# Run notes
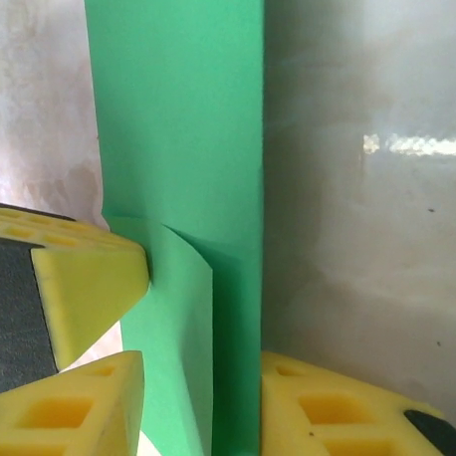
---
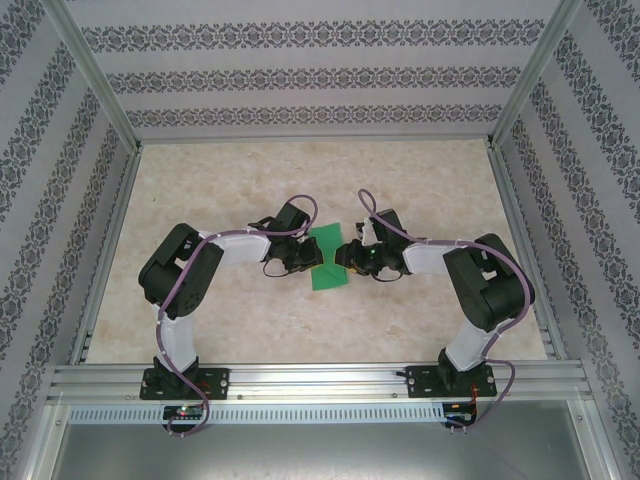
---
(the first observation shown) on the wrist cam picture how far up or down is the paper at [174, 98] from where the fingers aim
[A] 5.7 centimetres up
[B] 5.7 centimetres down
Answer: [A]
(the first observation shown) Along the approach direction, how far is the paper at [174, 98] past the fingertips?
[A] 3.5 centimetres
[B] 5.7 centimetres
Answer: [A]
